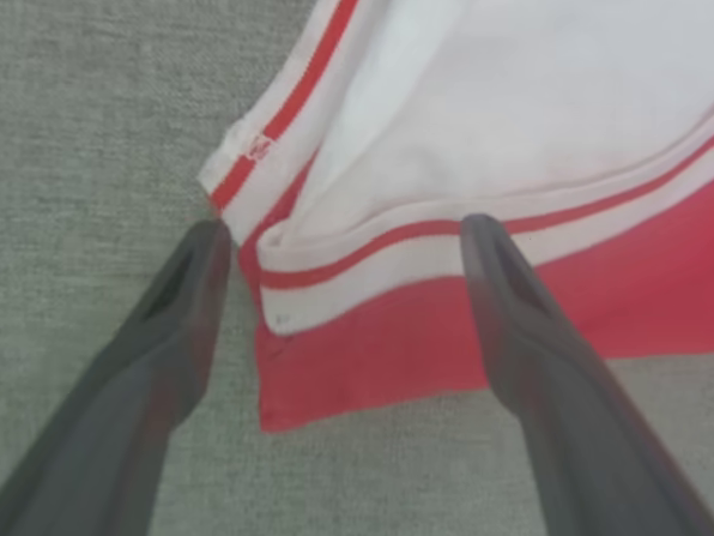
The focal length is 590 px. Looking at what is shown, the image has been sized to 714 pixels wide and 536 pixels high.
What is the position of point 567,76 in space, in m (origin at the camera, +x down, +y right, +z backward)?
(-0.042, 0.046, -0.124)

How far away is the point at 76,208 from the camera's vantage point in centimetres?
11.5

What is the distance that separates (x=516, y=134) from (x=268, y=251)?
59 millimetres

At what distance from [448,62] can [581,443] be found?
7.9cm

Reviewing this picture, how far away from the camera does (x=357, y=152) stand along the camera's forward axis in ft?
0.379

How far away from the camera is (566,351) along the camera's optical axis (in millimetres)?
76

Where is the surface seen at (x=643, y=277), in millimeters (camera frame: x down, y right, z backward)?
(2, 73, -148)

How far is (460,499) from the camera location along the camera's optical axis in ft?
0.487

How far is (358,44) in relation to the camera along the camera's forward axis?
0.389 feet

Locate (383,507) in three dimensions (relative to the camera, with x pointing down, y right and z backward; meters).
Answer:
(0.055, 0.006, -0.144)

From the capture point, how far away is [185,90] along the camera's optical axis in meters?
0.117

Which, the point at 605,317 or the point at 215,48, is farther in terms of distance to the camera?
the point at 605,317

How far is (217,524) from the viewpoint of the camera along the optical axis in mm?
136

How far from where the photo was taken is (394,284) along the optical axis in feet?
0.426

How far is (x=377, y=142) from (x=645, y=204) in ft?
0.227

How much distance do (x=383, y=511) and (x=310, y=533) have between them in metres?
0.017

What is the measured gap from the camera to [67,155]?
11.4 cm

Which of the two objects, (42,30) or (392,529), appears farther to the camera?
(392,529)

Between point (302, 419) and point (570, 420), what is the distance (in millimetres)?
75

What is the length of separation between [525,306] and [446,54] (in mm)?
58
